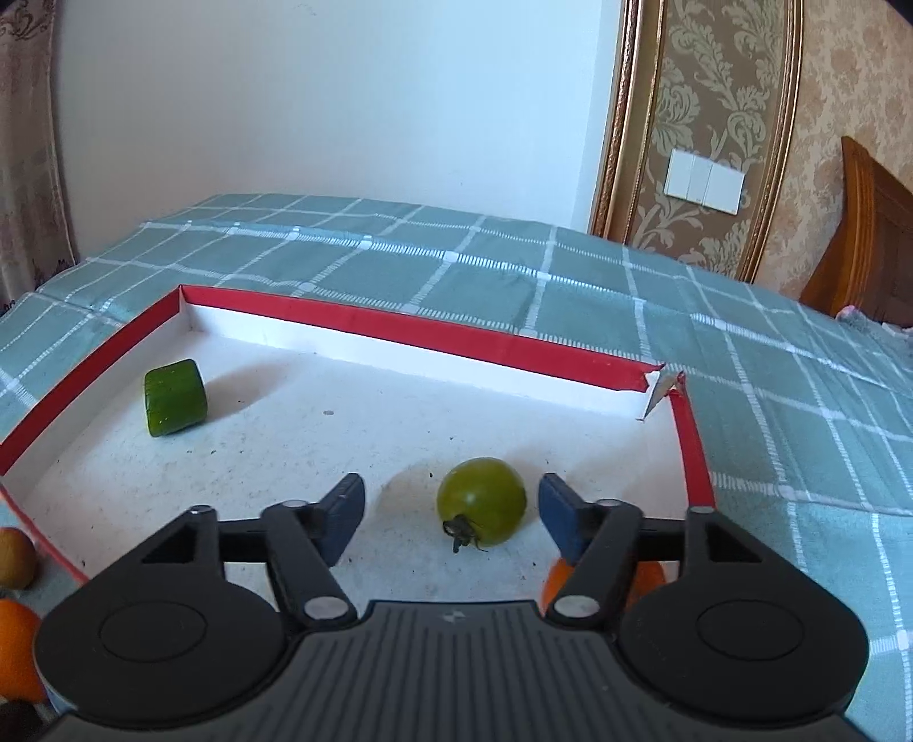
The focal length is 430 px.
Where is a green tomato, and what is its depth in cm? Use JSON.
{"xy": [480, 495], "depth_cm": 14.6}
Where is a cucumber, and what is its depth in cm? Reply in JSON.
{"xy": [176, 392], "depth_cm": 17.2}
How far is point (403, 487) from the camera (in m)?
0.179
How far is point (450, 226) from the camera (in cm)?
46.9
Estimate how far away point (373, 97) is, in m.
0.627
